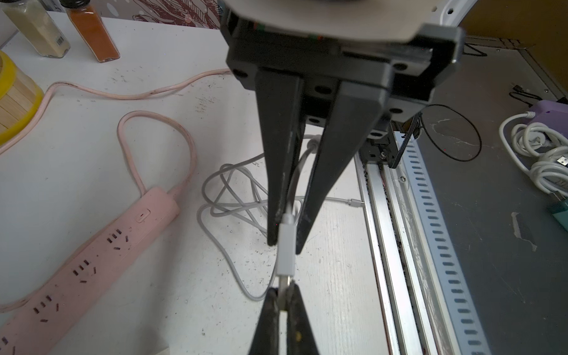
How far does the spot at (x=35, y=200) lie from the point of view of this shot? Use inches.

11.4 in.

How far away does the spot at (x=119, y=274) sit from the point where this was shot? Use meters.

0.260 m.

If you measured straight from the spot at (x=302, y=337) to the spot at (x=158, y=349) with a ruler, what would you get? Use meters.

0.264 m.

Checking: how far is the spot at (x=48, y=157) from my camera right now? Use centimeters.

32.1 cm.

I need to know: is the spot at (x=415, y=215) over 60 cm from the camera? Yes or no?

No.

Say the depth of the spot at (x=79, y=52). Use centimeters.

42.8 cm.

